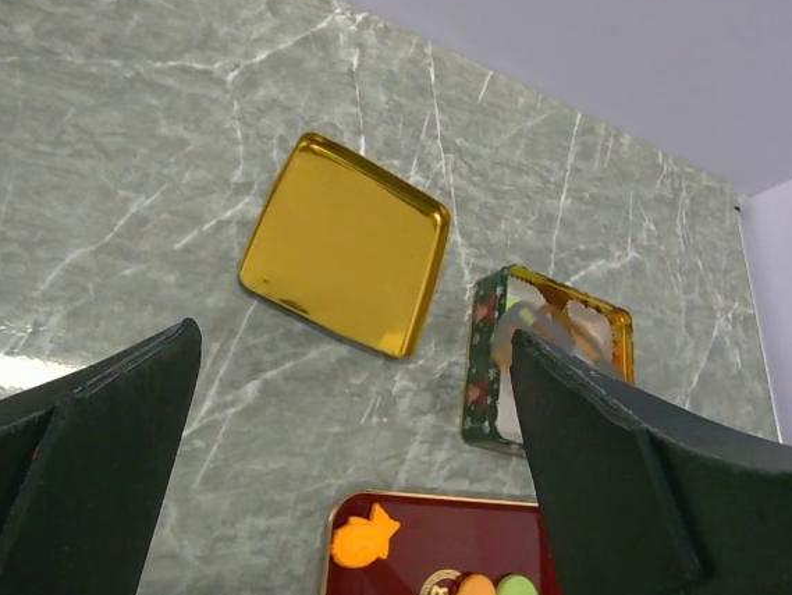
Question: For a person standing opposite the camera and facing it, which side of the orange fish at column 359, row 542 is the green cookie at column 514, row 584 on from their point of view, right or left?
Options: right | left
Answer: left

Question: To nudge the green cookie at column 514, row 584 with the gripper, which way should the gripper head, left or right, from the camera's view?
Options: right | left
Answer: right

